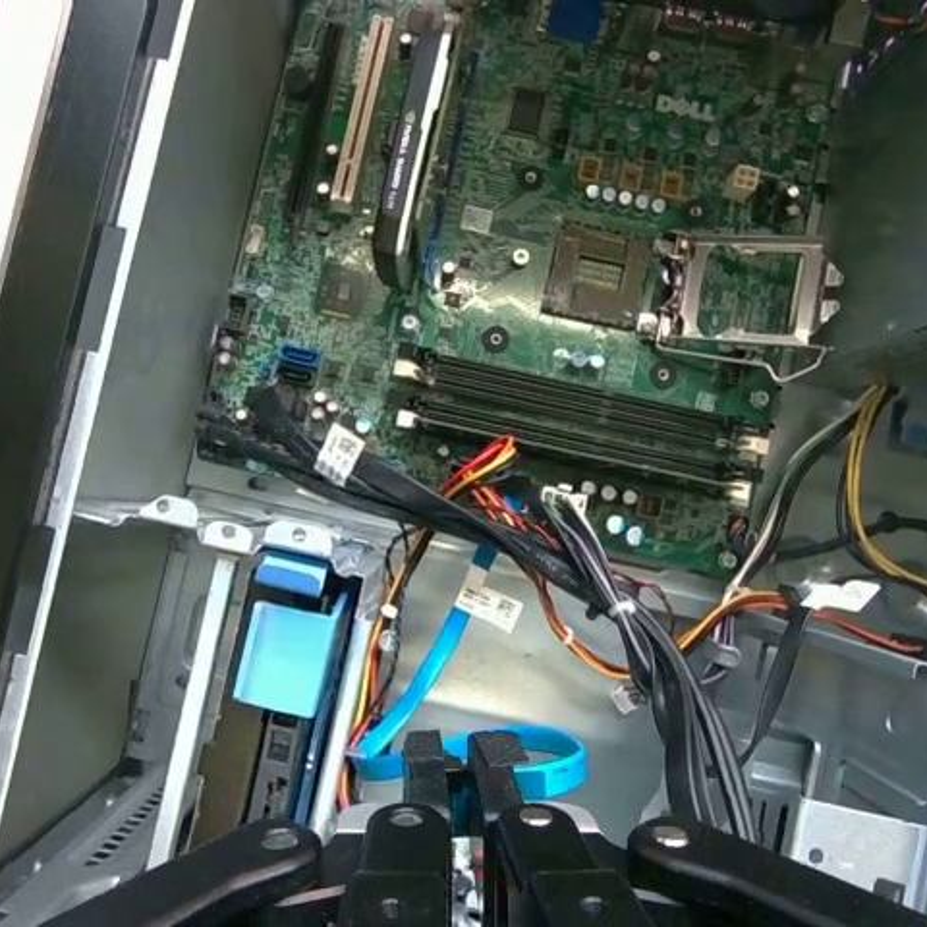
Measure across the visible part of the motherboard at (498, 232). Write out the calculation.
Physical size: about 25.1 cm
Edges: (260, 170), (824, 318)
Size in the image = sqrt((824 - 260)^2 + (318 - 170)^2) = 583 px
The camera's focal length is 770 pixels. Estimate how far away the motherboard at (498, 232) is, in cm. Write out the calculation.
Depth = focal length * physical size / size in the image = 770 * 25.1 / 583 = 33.2 cm
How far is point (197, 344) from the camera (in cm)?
32.0
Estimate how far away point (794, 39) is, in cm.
34.0
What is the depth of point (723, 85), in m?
0.34
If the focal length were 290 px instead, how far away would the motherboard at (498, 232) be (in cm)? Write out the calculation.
Depth = focal length * physical size / size in the image = 290 * 25.1 / 583 = 12.5 cm
